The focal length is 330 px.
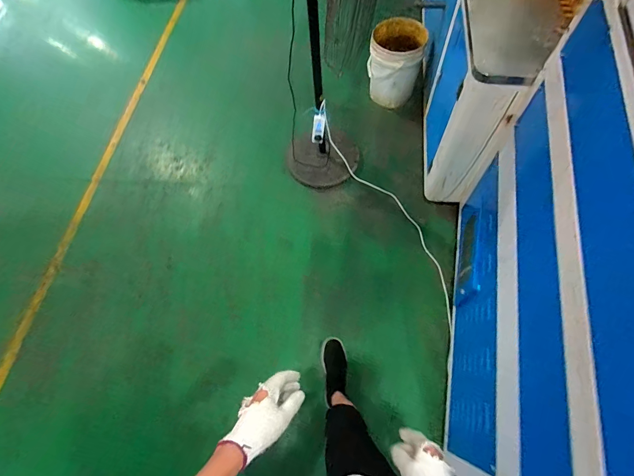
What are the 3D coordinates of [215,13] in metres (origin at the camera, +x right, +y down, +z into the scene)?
(-0.733, -1.621, 2.320)

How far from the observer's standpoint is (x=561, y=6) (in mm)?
1116

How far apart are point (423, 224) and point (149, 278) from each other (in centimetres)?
142.2

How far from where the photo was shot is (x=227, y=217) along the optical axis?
1.683m

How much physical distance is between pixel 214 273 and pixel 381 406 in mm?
927

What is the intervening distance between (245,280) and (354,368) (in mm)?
621

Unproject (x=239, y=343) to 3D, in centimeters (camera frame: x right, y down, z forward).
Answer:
(-34.4, 46.6, 145.6)

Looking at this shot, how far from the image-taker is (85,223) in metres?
1.740

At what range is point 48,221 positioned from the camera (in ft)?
6.971

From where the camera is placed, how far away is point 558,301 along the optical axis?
66.9cm

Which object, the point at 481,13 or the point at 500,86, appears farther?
the point at 481,13

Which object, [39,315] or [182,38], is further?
[182,38]

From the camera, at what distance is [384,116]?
1.783m

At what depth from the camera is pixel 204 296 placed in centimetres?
149.9

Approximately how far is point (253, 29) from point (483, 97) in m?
1.976

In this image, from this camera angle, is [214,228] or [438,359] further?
[214,228]

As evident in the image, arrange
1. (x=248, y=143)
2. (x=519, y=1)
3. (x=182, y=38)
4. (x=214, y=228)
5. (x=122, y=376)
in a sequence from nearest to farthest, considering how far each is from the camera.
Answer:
1. (x=519, y=1)
2. (x=122, y=376)
3. (x=214, y=228)
4. (x=248, y=143)
5. (x=182, y=38)

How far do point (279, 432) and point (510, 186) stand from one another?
37.17 inches

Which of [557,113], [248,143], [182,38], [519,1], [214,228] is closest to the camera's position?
[557,113]

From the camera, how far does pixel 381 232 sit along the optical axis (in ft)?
5.157

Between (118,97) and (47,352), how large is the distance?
153.6 cm

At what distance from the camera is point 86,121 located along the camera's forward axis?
6.737 feet

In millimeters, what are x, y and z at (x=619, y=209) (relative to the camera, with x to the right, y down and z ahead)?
(512, -49, 542)
